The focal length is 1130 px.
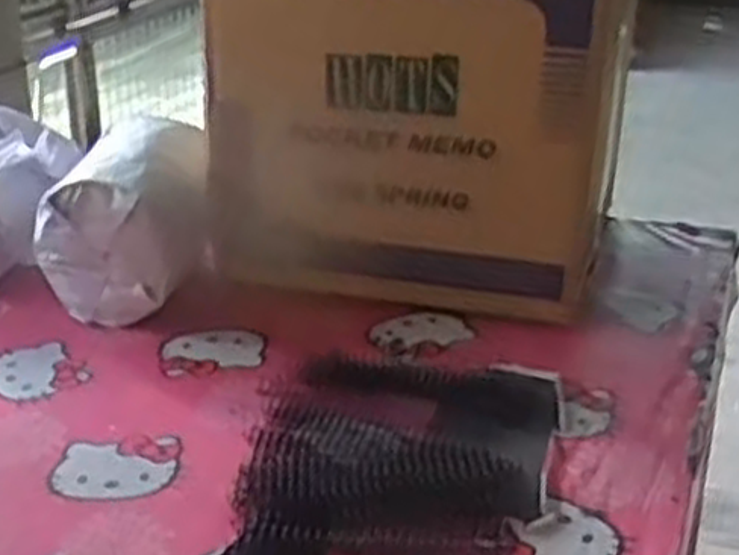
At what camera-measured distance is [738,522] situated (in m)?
2.131

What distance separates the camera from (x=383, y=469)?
0.684 metres

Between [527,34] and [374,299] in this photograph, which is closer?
[527,34]

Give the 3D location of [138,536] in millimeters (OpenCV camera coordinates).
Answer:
(-135, 151, 649)

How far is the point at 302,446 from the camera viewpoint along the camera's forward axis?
71.7 centimetres

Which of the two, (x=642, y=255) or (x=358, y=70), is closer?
(x=358, y=70)

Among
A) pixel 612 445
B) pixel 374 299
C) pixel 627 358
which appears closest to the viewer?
pixel 612 445

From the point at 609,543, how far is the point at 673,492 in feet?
0.206

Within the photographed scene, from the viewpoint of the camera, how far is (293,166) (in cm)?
91.1

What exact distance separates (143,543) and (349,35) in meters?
0.399

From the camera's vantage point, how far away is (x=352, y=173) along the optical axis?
2.928 ft

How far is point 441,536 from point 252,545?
0.106 meters

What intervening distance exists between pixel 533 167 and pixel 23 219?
1.410ft

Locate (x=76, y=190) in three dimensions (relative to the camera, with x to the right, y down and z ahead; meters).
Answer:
(-0.222, -0.066, 0.849)

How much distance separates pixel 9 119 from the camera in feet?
3.295

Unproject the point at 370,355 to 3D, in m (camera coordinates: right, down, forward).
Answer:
(0.000, 0.060, 0.863)

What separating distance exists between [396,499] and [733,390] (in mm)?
2084

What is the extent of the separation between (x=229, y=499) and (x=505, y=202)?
0.328 metres

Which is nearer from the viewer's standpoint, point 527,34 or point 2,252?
point 527,34

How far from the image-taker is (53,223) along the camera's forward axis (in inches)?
34.02

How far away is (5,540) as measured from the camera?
0.637 metres

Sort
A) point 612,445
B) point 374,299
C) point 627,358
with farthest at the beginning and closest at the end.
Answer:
point 374,299, point 627,358, point 612,445

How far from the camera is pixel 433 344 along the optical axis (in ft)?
2.853
